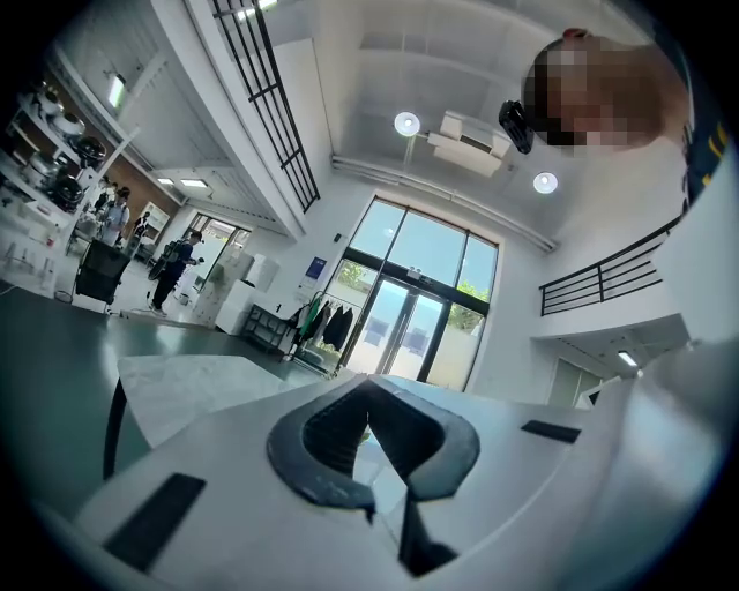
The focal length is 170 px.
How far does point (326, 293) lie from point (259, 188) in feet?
7.80

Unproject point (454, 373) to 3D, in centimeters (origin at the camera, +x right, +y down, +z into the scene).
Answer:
(189.2, 179.9, 340.1)

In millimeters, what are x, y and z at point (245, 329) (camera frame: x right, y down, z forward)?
(-2489, 771, 3080)

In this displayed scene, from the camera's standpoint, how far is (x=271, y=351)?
3093 millimetres

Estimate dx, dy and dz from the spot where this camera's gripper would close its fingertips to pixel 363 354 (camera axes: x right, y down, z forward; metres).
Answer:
(-0.111, 1.264, 3.391)

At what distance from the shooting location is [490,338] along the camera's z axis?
3275mm

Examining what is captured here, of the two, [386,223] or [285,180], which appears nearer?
[285,180]

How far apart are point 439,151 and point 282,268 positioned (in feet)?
14.80

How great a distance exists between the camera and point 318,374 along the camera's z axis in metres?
3.25

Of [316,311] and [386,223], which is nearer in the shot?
[316,311]

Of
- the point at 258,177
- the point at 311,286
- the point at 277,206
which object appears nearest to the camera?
the point at 258,177

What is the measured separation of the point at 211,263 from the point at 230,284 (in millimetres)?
1900

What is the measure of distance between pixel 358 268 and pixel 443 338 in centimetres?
251.3

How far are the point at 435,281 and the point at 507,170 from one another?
3.51 m

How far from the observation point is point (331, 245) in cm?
383.2

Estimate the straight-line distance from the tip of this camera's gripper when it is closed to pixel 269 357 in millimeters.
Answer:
3541

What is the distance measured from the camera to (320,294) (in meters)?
3.57

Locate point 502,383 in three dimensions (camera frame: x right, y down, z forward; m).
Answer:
(2.946, 2.021, 2.997)

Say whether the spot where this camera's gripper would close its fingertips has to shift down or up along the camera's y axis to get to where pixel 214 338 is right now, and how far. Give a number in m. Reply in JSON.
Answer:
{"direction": "down", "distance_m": 0.734}

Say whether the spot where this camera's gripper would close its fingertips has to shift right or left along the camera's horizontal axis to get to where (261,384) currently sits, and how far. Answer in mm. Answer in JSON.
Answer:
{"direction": "left", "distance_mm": 483}

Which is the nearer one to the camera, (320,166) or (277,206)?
(277,206)

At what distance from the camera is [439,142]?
3016 millimetres

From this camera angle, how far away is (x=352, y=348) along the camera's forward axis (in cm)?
353.4

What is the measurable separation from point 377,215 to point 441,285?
8.109 feet

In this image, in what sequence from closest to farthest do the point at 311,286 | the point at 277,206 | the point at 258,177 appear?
the point at 258,177, the point at 277,206, the point at 311,286

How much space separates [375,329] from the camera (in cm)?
364.4

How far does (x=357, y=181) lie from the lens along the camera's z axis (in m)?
4.37
